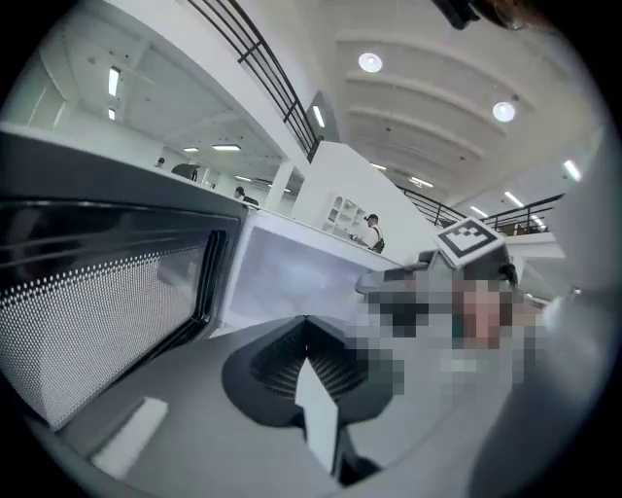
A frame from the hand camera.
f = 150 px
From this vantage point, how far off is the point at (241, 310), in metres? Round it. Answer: 0.26
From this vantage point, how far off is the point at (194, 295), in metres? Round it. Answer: 0.18
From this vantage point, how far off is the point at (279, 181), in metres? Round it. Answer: 3.08
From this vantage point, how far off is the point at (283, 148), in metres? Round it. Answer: 2.61
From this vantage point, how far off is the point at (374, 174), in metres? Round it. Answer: 3.02
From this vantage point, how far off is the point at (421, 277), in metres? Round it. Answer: 0.13
